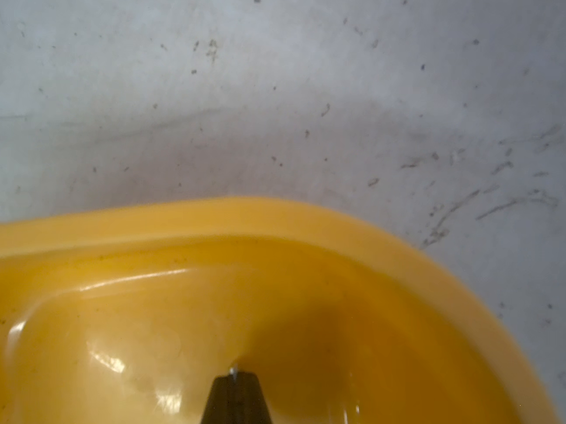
Need depth of point <206, 369> from the camera. Reply in plain English.
Answer:
Along the camera's viewing axis, point <206, 369> is 0.11 m out.
Need depth of point <158, 117> from the camera. Reply in plain English.
Answer:
Along the camera's viewing axis, point <158, 117> is 0.11 m out.
Need depth of point <478, 86> from the camera. Reply in plain English.
Answer:
Along the camera's viewing axis, point <478, 86> is 0.12 m out.
